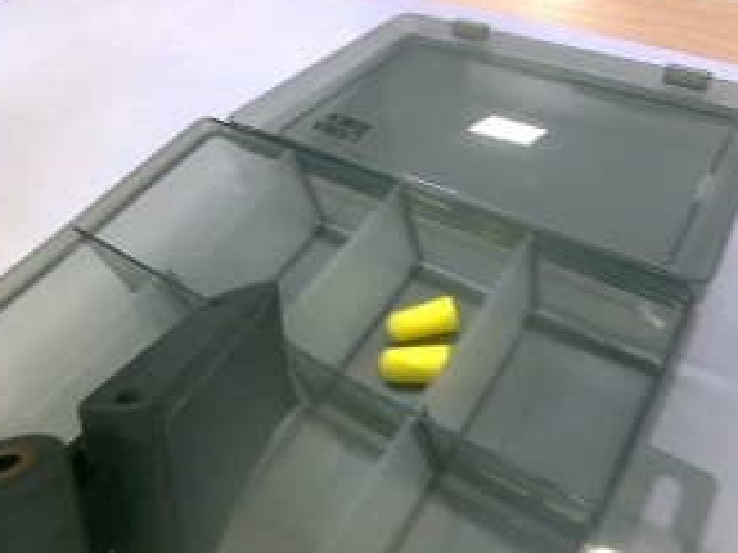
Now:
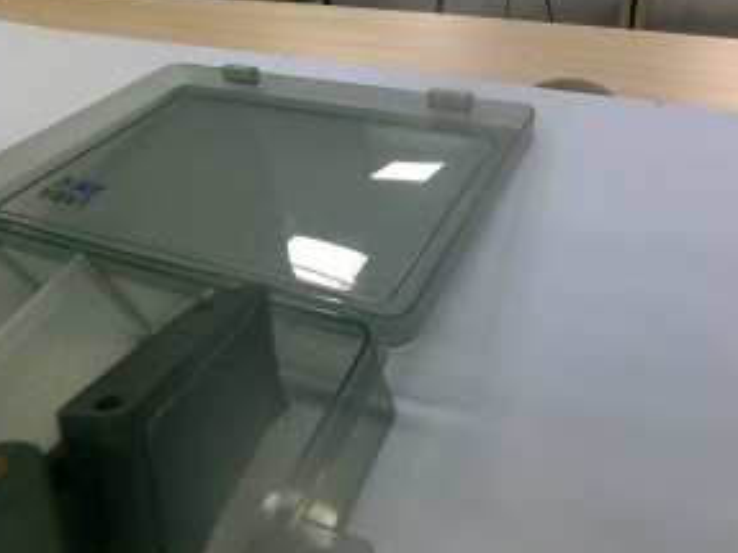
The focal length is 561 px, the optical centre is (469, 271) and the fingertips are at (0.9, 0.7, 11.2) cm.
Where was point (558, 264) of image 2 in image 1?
out of view
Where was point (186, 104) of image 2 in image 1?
[416, 52]
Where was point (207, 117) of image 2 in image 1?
[436, 67]
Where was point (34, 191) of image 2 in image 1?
[308, 123]
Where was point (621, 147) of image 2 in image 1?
out of view
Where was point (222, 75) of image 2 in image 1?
[451, 29]
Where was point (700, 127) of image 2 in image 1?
out of view
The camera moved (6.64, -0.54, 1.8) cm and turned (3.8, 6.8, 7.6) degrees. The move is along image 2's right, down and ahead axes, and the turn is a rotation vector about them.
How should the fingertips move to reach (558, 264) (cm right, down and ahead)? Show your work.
Match in image 1: out of view, so can't triangulate
Depth by eye ≈ 19.8 cm
Right of the camera = (x - centre x) * depth / focal length = (558 - 469) * 19.8 / 561 = 3.1 cm
Down from the camera = (y - centre y) * depth / focal length = (264 - 271) * 19.8 / 561 = -0.2 cm
From the fingertips = (right, down, depth) - fingertips = (3.1, -0.2, 19.8) - (0.9, 0.7, 11.2) = (2.2, -0.9, 8.6) cm
Would closing now pinch that exact spot? no
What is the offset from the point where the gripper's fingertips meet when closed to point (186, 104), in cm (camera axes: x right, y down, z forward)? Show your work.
Match in image 1: (416, 52)
Lens distortion: small
Without the rotation = (416, 52) rotated by (-3.8, -6.8, -7.6) degrees = (324, 103)
Shift in x = 324 - 186 = 138 px
Pixels from centre = 324 - 469 = -145 px
Depth = (focal length * move right - pixels from centre * move ahead) / shift = (561 * 6.64 - (-145) * 1.8) / 138 = (3725.04 - (-261)) / 138 = 3986.04 / 138 = 28.9 cm
Right of the camera ≈ -14.7 cm
Down from the camera ≈ -8.7 cm
From the fingertips = (right, down, depth) - fingertips = (-14.7, -8.7, 28.9) - (0.9, 0.7, 11.2) = (-15.6, -9.4, 17.7) cm
Would closing now pinch that exact spot? no
